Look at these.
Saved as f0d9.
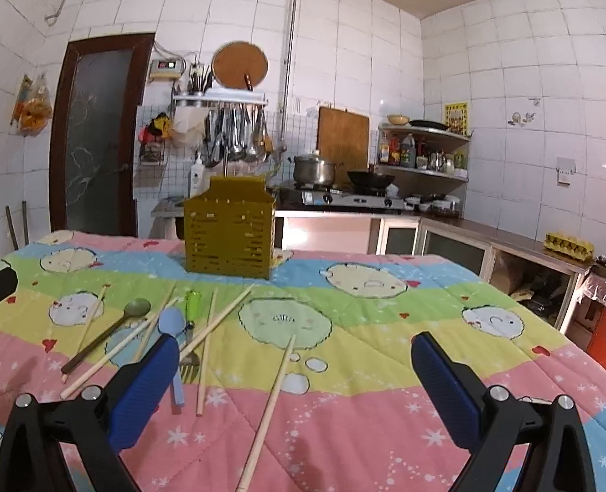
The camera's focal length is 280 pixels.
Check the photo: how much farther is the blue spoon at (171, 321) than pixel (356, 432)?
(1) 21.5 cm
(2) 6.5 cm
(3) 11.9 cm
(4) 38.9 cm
(3) 11.9 cm
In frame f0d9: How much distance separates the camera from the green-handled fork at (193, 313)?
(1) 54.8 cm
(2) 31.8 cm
(2) 31.8 cm
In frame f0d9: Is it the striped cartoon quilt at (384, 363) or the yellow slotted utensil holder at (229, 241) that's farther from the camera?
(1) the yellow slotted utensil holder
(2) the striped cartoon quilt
(1) the yellow slotted utensil holder
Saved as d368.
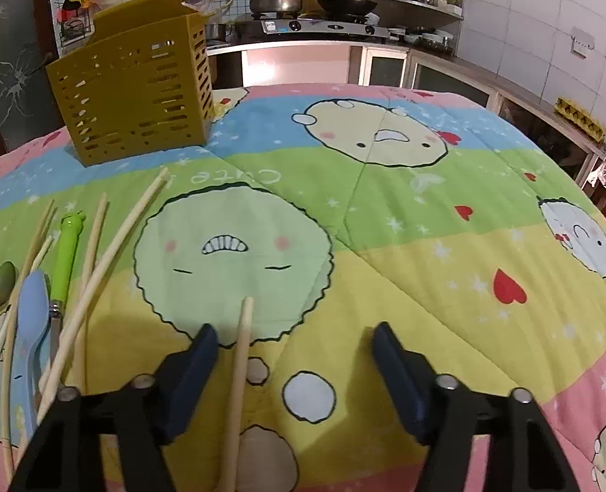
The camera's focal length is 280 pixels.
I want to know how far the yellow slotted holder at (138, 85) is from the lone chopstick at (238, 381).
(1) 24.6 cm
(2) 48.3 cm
(1) 24.6 cm
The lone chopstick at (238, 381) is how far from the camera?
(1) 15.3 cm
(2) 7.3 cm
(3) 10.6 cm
(3) 10.6 cm
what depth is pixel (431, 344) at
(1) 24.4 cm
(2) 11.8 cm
(2) 11.8 cm
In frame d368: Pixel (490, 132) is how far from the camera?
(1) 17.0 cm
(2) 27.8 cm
(2) 27.8 cm
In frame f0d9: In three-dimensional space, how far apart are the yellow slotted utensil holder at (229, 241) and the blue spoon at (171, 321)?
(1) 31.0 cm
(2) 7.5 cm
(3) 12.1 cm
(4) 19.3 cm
(4) 19.3 cm
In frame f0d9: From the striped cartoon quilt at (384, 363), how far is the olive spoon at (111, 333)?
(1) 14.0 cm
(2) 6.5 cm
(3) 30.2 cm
(3) 30.2 cm
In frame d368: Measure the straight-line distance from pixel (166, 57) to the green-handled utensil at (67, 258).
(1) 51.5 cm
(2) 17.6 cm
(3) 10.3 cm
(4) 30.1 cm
(2) 17.6 cm
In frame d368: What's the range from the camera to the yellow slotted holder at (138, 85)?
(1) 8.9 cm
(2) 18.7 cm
(2) 18.7 cm
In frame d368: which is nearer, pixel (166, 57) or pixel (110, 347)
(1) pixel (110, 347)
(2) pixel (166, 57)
(1) pixel (110, 347)
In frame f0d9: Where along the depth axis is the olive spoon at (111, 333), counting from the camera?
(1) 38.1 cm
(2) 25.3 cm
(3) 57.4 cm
(2) 25.3 cm
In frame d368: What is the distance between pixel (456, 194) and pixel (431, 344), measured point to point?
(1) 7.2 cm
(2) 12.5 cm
(2) 12.5 cm
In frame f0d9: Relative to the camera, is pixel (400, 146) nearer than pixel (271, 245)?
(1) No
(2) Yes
(1) No
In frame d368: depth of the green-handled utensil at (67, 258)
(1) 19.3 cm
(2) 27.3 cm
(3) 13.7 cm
(3) 13.7 cm
